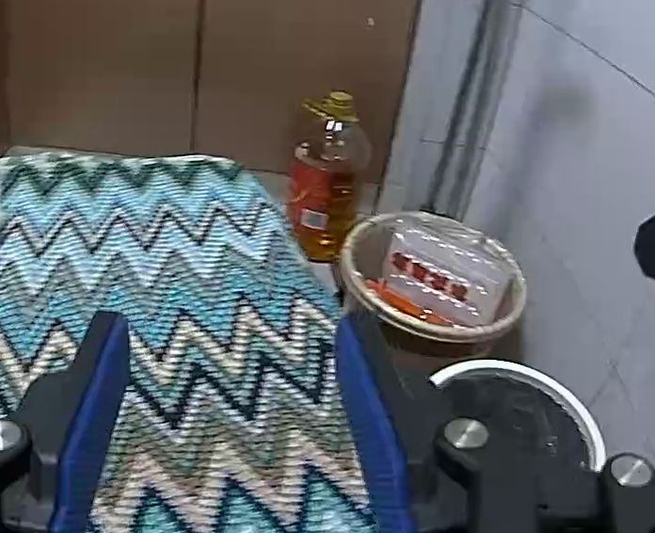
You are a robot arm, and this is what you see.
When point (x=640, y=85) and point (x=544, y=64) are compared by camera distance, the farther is point (x=544, y=64).
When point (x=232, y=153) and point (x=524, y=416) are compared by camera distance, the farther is point (x=232, y=153).
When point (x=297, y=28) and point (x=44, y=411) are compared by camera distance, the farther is point (x=297, y=28).
